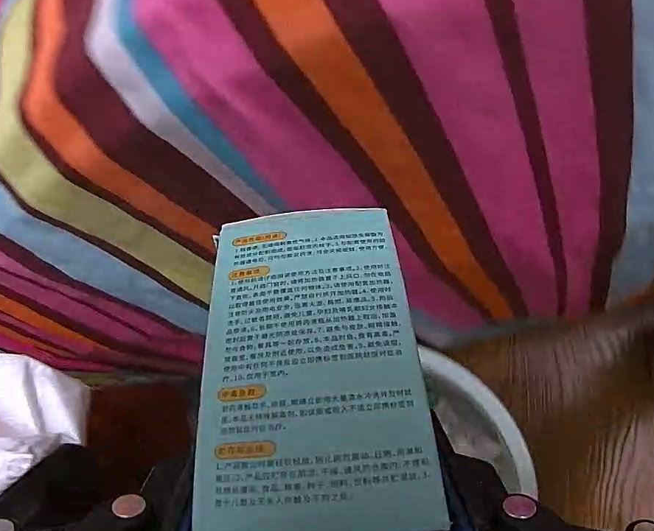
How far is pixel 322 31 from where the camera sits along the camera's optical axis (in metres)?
0.109

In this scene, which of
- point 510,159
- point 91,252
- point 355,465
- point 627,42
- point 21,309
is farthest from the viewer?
point 21,309

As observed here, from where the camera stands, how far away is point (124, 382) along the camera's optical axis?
43.3 cm

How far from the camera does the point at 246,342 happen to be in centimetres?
9.5

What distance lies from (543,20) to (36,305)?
30.6 cm

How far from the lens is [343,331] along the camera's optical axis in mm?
94

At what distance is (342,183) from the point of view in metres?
0.164

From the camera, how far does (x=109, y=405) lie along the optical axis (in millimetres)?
394

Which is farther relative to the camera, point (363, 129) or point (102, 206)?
point (102, 206)

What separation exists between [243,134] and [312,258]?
5.7 centimetres

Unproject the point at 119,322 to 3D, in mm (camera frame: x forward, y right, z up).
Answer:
(282, -141, -37)

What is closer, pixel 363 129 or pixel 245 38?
pixel 245 38

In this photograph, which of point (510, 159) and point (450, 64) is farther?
point (510, 159)

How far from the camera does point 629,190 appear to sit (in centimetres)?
15.9

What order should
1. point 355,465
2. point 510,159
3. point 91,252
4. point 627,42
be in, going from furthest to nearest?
point 91,252 → point 510,159 → point 627,42 → point 355,465

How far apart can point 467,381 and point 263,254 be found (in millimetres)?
216

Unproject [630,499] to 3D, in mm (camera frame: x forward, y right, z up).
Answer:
(369, 341, -251)

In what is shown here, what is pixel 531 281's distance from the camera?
0.822 feet

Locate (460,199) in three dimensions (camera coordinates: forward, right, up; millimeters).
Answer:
(172, 52, 26)

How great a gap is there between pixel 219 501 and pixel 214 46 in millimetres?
113

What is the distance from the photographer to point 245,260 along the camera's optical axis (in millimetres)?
111

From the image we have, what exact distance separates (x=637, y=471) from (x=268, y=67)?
0.523 meters

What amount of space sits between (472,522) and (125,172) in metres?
0.156
